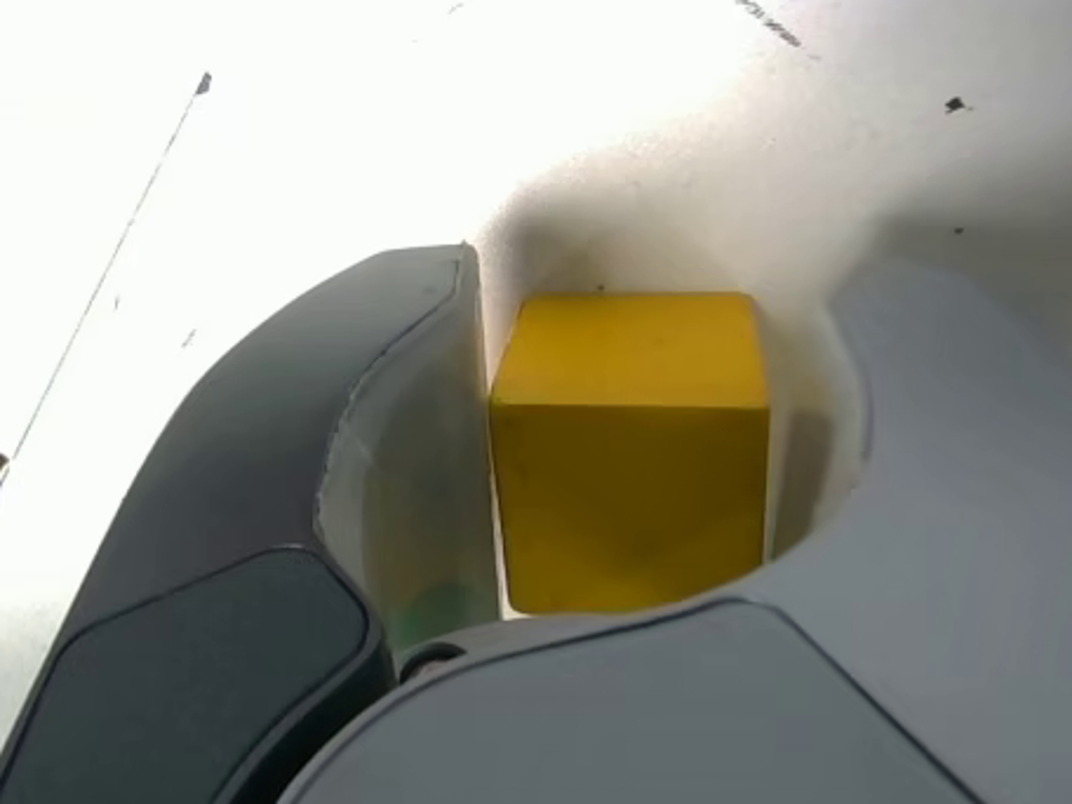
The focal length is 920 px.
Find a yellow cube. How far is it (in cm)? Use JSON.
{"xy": [628, 398], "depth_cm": 12.5}
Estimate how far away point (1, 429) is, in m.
0.21
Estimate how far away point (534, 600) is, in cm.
13.6
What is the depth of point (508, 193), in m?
0.16
